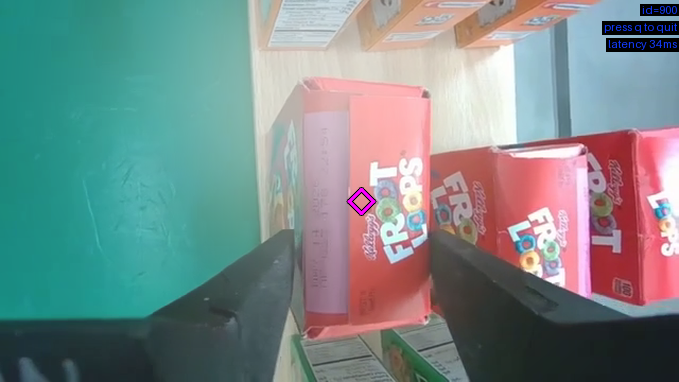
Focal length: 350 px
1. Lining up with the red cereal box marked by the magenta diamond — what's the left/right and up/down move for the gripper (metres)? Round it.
Roughly 0.00 m to the left and 0.02 m up.
